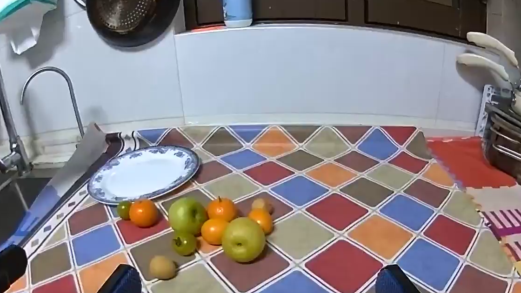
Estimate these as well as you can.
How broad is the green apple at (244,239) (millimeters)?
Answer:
Around 48 mm
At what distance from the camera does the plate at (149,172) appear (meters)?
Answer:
Around 0.521 m
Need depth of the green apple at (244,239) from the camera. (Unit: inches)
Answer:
Around 11.9 in
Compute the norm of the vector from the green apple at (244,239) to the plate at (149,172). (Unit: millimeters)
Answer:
Around 301 mm
